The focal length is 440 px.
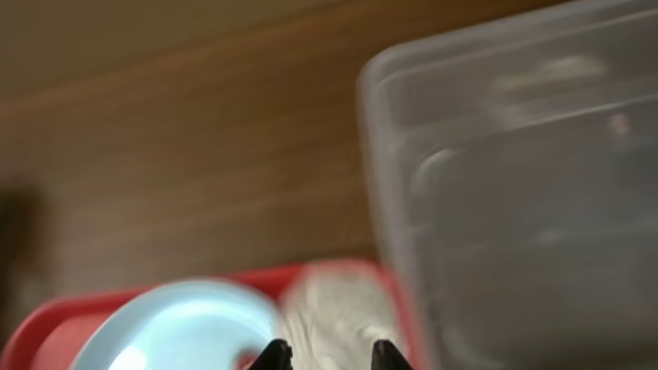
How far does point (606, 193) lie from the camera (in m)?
0.280

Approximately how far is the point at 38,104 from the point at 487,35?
16.05 inches

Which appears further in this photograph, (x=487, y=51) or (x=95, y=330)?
(x=95, y=330)

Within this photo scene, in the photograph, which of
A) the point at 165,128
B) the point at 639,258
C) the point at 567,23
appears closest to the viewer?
the point at 567,23

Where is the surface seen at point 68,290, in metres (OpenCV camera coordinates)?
(-0.203, 0.082, 0.333)

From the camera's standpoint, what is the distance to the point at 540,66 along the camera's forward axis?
0.790 feet

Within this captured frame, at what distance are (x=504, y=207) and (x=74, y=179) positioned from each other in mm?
348

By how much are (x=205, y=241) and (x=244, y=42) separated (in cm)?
18.4

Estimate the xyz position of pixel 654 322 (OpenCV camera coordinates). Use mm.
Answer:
(190, 80, 247)

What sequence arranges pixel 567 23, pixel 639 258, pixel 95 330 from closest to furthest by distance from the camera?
pixel 567 23 → pixel 639 258 → pixel 95 330

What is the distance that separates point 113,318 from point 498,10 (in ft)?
1.212

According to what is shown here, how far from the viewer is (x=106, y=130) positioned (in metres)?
0.387

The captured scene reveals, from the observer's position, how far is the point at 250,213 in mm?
328

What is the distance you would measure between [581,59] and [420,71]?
0.092 metres

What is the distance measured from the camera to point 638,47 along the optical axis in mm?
237

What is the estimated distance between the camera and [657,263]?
0.849ft

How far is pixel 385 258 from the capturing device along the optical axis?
0.292 metres

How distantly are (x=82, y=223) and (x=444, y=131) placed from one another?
0.974 ft

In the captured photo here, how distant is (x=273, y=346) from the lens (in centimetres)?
8.5

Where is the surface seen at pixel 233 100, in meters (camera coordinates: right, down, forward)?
(-0.081, -0.071, 0.371)

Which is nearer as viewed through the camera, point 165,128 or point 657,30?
point 657,30

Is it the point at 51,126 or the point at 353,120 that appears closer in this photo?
the point at 353,120

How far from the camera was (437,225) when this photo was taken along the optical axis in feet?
0.957
